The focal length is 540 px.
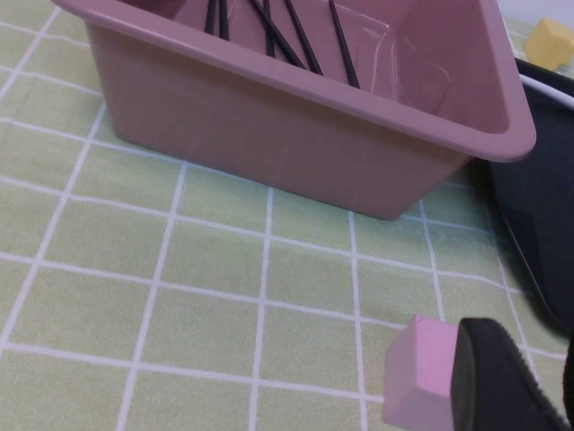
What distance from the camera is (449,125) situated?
0.240 metres

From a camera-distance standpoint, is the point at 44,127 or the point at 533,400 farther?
the point at 44,127

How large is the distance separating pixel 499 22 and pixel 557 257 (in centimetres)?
15.1

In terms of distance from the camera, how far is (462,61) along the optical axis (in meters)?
0.338

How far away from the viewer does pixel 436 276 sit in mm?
310

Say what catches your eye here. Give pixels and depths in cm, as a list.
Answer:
- pink cube (418, 372): 20.6 cm

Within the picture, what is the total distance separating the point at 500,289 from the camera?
0.318 metres

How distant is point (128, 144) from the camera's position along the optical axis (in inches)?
12.06

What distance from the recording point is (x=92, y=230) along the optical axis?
265mm

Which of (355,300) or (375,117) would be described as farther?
(355,300)

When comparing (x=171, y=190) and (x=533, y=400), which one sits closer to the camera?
(x=533, y=400)

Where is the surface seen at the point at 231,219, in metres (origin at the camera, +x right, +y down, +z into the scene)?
(-0.030, 0.002, 0.294)

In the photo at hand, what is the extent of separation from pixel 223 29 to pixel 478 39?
0.574 feet

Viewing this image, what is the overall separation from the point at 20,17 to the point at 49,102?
0.077 meters

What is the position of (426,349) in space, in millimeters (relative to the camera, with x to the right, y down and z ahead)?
(55, 53, 212)

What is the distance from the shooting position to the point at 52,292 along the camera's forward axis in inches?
9.44

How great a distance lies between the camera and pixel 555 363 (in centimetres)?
29.4

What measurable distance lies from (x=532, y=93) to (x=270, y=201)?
11.38 inches
